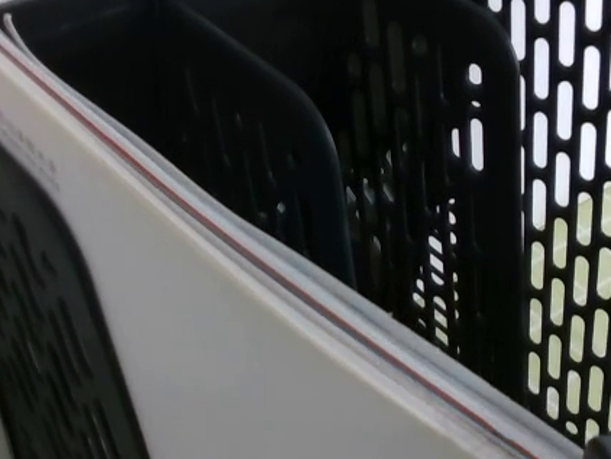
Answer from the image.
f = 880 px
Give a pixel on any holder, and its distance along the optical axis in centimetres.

(540,139), 40 cm

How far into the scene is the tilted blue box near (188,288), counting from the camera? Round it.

I don't see the tilted blue box anywhere in the frame.

